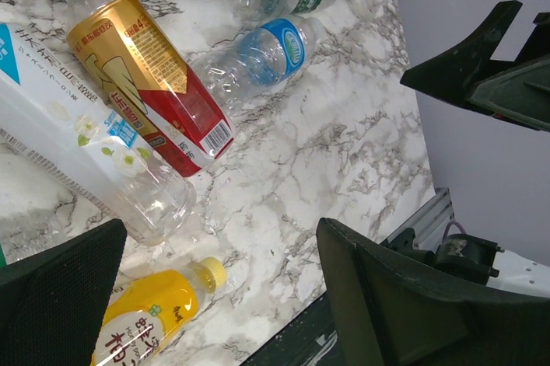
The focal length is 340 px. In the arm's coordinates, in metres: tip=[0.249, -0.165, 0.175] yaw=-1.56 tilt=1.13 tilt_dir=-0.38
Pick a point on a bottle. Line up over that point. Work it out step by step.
Bottle: pixel (7, 81)
Spot straight below the gripper: (98, 223)
Error right in the image ≈ -0.074 m
Error up in the image ≈ 0.082 m
Image right, in the arm's axes = (cos(yaw), sin(yaw)) = (cos(-1.56), sin(-1.56)) = (0.011, -1.000)
Image up, in the arm's axes = (-sin(yaw), cos(yaw)) = (1.000, 0.011)
Move = error right · image right + error up · image up = -0.074 · (0.011, -1.000) + 0.082 · (1.000, 0.011) = (0.081, 0.075) m
Goal = tip + move = (0.249, -0.165) + (0.081, 0.075) = (0.330, -0.090) m
Length of the move = √(0.081² + 0.075²) = 0.110 m
Lined up to begin with (within 0.02 m)? 0.110 ≥ 0.02, so no
